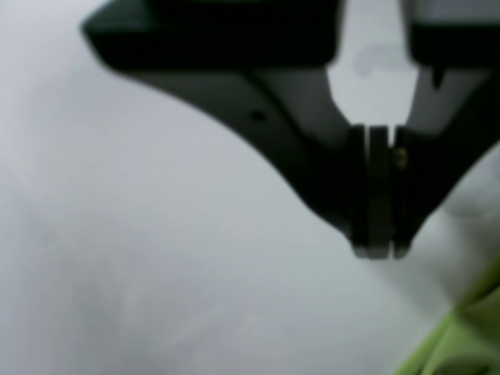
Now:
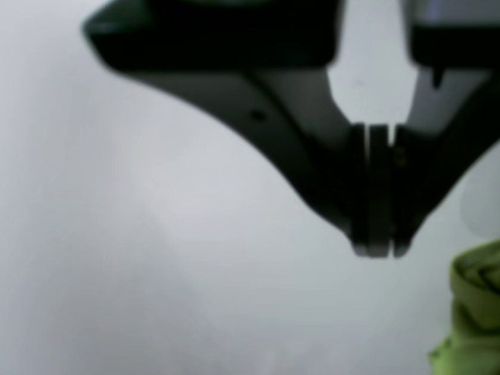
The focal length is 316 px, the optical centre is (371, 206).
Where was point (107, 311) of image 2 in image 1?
[38, 359]
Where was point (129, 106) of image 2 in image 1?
[36, 134]
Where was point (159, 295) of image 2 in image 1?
[95, 340]
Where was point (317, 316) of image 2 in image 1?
[277, 344]
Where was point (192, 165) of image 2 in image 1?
[122, 201]
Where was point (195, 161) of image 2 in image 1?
[126, 197]
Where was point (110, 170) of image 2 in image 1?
[19, 209]
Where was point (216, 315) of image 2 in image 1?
[166, 355]
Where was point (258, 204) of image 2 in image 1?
[207, 241]
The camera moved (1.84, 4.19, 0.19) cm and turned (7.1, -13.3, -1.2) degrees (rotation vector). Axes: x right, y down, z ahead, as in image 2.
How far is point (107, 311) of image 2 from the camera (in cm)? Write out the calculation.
In image 1: (38, 359)
Lens distortion: too large to triangulate
Estimated depth: about 20.4 cm
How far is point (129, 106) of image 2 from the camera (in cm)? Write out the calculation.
In image 1: (36, 134)
Lens distortion: small
Without the rotation = (36, 134) rotated by (-7.1, 13.3, 1.2) degrees = (168, 178)
Shift in y = 178 - 106 = 72 px
Pixels from centre = 178 - 206 = -28 px
Depth = (focal length * move down - pixels from centre * move ahead) / shift = (316 * 4.19 - (-28) * 0.19) / 72 = (1324.04 - (-5.32)) / 72 = 1329.36 / 72 = 18.5 cm
